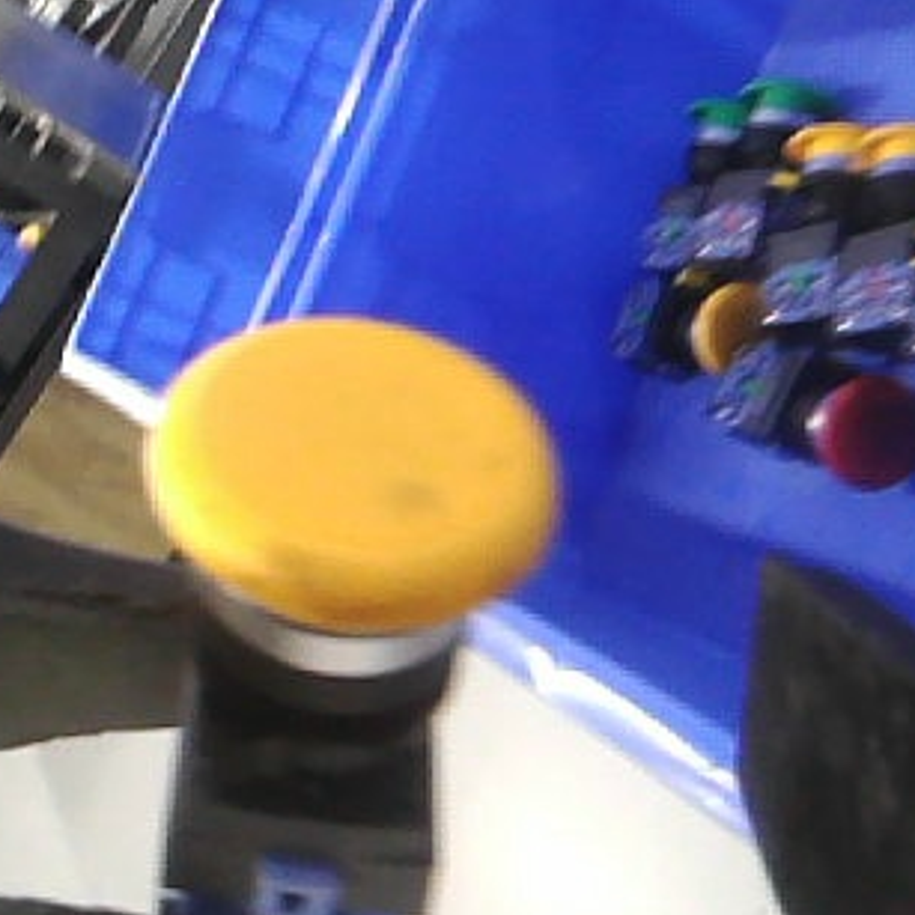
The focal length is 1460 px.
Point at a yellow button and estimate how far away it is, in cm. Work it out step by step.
Pixel: (344, 469)
Endpoints: (170, 392), (537, 558)
Apparent span = √((537 - 170)² + (558 - 392)²) = 403 px
Real span ≈ 3.6 cm
Distance = focal length × real span / apparent span = 1460 × 3.6 / 403 = 13.0 cm
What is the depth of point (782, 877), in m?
0.11
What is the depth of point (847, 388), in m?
0.47
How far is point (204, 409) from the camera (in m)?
0.13
